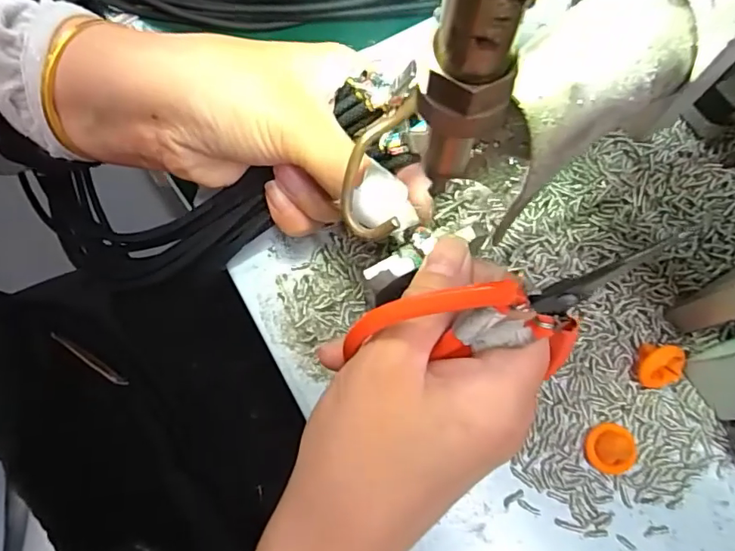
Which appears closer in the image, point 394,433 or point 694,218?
point 394,433

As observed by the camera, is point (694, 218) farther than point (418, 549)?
Yes

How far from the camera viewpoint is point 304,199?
0.21m

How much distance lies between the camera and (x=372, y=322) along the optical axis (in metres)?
0.17

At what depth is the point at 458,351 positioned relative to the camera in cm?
17.1

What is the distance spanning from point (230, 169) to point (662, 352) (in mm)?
190

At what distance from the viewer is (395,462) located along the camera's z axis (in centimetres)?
15.1

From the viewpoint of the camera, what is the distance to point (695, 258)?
0.24 meters

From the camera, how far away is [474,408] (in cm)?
15.4

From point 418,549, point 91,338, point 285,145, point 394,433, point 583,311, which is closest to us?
point 394,433

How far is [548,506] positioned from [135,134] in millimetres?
218

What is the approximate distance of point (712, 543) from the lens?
206 mm

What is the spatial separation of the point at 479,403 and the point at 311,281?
0.349 feet

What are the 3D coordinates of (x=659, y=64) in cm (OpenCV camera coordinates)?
(6.9, -4.9, 12.3)

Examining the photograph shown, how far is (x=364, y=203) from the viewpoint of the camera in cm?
18.4

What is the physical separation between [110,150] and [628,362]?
0.769ft

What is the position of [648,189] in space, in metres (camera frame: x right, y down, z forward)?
(0.132, -0.040, 0.246)

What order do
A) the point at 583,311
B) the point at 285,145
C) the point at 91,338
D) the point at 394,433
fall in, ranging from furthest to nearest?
1. the point at 91,338
2. the point at 583,311
3. the point at 285,145
4. the point at 394,433

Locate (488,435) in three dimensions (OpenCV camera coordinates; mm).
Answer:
(36, 47, 154)

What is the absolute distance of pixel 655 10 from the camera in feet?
0.40

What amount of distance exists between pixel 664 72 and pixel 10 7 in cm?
22.4

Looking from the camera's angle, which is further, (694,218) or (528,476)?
(694,218)

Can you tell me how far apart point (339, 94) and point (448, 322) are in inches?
3.67
